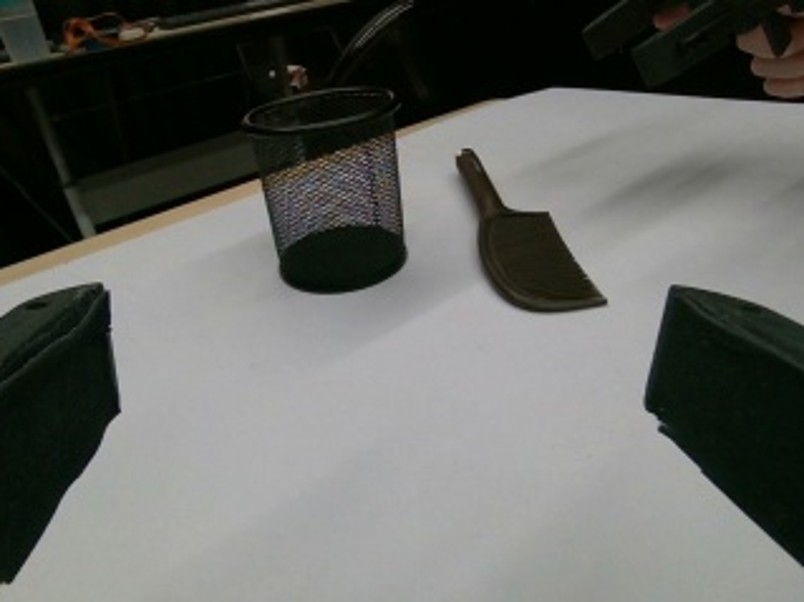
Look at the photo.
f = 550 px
Is the cup at 331,190 wider than what fits between fingers that open to 3 cm? Write 1 for yes and 0 for no.
1
To move the comb at 525,245 onto the spot where the cup at 331,190 is, which way and how far in camera left/right, up/down and forward/back? Answer in centimeters.
11.6 to the left / 2.7 up / 3.2 back
